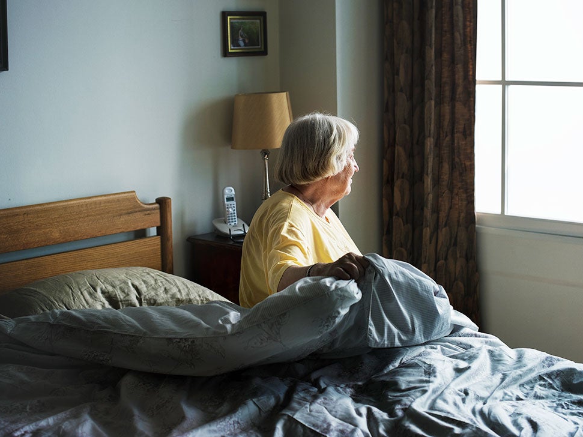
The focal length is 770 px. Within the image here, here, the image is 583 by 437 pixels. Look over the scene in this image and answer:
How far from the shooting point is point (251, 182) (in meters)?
3.77

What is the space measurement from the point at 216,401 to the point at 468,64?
90.2 inches

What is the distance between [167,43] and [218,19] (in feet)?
1.05

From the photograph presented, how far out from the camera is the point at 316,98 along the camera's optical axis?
144 inches

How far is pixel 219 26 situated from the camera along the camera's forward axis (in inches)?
139

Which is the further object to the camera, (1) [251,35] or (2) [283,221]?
(1) [251,35]

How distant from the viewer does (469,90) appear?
3472 mm

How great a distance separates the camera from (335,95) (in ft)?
11.7

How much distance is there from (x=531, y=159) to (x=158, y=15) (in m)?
1.75

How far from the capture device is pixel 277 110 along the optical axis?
11.3 ft

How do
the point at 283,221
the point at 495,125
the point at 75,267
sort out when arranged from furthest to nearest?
the point at 495,125 → the point at 75,267 → the point at 283,221

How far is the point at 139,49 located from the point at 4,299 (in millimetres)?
1207

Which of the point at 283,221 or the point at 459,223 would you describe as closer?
the point at 283,221

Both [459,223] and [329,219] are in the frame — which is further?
[459,223]

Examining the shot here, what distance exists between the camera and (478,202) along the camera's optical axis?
143 inches

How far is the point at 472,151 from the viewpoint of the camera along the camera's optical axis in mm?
3499

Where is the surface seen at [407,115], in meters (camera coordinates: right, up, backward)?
(0.55, 0.49, -3.65)

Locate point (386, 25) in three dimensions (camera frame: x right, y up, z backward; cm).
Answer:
(45, 92, -365)

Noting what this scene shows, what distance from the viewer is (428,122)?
3.55m

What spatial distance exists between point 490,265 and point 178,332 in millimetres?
2122

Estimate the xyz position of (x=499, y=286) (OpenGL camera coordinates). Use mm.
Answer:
(948, -311, -3509)

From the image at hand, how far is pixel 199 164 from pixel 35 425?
205cm

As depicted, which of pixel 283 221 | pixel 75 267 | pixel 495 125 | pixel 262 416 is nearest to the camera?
pixel 262 416
